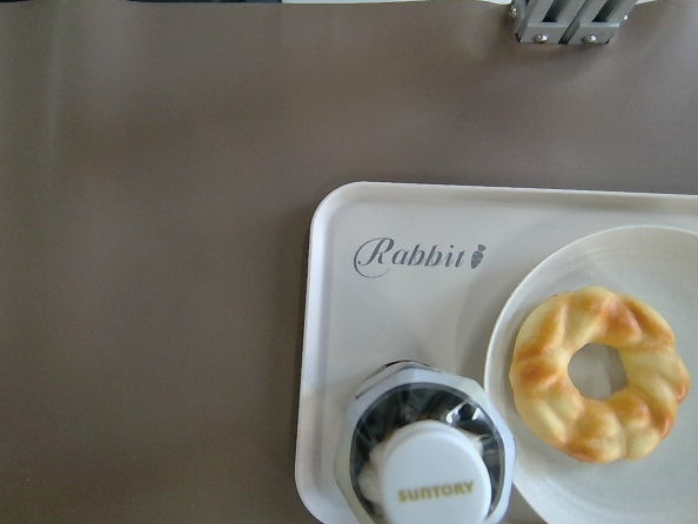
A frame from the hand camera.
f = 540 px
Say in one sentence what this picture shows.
A ring-shaped piece of bread on a white plate and a bottle with a white cap sit on a pale tray on a brown surface.
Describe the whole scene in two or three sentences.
The camera looks down at a plain brown surface, with a pale, round-cornered tray reaching in from the lower right. On the tray are a white plate holding a golden ring-shaped bread and a bottle seen from above. A grey metallic part with slots and screws shows at the top edge, and the left side of the surface is empty.
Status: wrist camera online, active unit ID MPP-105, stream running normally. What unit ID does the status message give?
MPP-105
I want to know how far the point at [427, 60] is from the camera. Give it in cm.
Around 38.0 cm.
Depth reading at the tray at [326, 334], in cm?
Around 36.0 cm.
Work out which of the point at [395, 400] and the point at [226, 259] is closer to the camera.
The point at [395, 400].
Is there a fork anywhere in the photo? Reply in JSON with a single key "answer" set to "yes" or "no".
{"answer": "no"}
